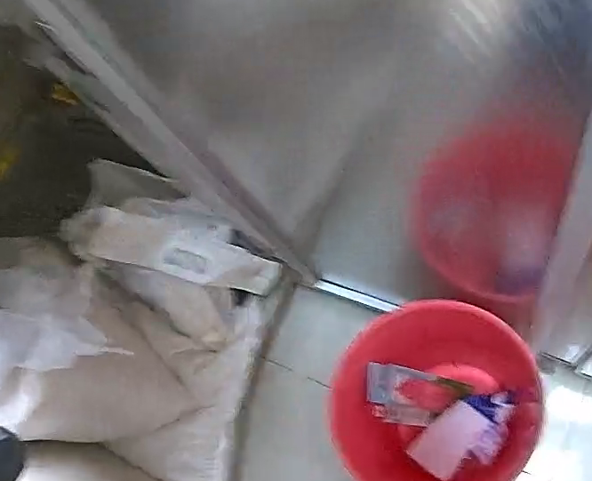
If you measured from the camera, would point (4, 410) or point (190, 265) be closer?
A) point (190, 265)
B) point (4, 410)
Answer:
B
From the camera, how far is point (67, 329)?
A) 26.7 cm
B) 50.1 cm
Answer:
B
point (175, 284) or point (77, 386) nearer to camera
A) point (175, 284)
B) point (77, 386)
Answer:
B
